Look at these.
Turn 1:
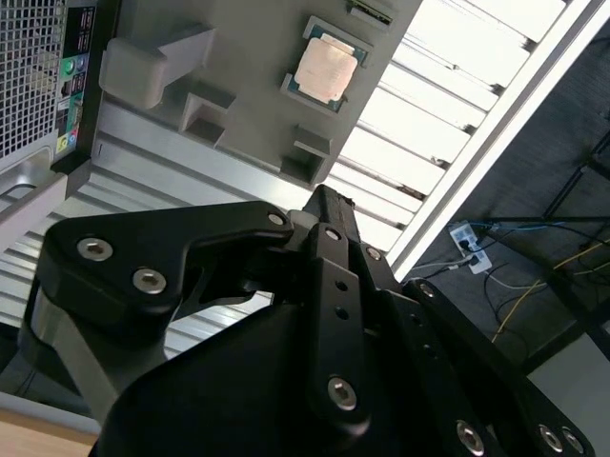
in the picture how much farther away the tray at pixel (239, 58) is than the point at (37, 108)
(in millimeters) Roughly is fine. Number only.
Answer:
44
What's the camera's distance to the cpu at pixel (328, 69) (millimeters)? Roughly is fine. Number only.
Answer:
307
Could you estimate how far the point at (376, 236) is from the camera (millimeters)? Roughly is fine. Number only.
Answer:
418
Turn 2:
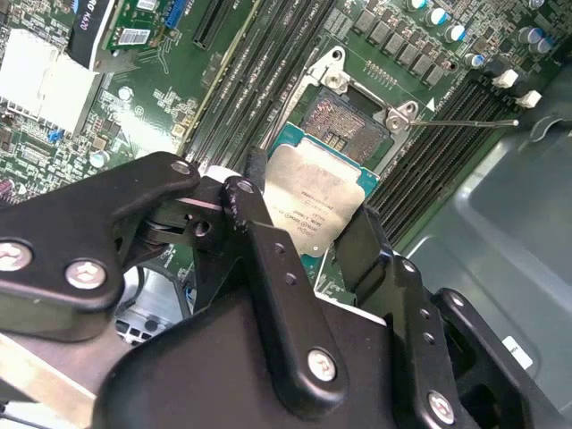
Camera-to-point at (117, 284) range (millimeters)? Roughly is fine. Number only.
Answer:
61
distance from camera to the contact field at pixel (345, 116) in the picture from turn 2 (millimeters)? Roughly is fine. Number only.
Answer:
216
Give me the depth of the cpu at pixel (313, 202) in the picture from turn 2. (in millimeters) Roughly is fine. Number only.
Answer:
145
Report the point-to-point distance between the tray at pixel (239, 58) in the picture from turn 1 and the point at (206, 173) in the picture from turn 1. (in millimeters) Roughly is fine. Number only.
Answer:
120
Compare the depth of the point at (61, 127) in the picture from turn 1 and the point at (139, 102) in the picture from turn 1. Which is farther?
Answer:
point at (61, 127) in the picture from turn 1
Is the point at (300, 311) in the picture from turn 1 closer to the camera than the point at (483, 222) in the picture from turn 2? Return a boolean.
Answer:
True
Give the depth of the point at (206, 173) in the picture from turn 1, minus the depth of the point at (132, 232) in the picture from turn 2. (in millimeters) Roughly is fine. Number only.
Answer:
297
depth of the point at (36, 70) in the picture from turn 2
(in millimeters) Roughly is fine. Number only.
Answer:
191
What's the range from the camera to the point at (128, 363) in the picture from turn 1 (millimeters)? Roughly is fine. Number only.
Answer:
67
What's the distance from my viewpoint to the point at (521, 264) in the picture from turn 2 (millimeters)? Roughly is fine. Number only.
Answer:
177
